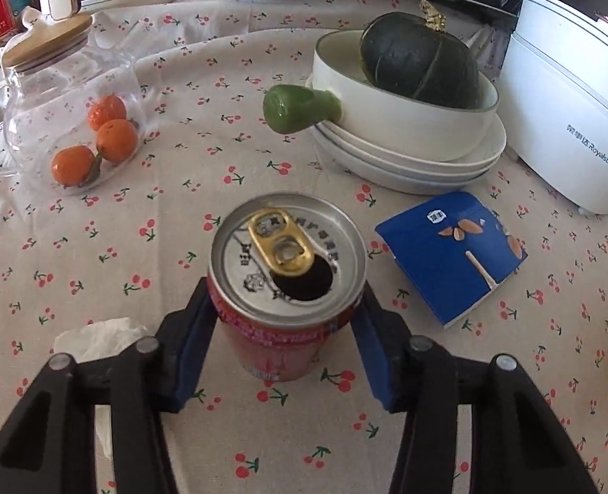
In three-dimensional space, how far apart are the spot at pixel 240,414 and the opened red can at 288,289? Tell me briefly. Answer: Approximately 90 mm.
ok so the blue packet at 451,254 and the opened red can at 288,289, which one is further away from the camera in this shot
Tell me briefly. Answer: My answer is the blue packet.
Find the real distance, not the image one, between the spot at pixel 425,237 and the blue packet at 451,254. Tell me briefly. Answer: Approximately 18 mm.
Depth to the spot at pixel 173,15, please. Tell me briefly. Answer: I'd say 235 mm.
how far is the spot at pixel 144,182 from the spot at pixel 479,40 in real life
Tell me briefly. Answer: It's about 470 mm.
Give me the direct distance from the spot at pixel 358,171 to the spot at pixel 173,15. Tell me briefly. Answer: It's about 260 mm.
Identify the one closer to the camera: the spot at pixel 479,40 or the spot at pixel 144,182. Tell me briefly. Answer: The spot at pixel 144,182, by the look of it.
